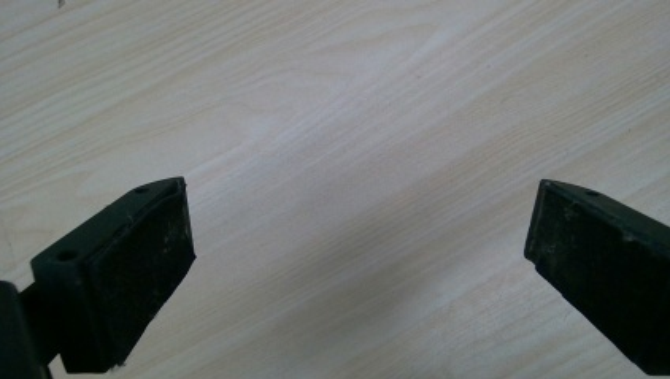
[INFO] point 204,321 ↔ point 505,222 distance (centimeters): 15.2
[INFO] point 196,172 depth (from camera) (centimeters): 18.0
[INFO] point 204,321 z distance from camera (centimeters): 16.2
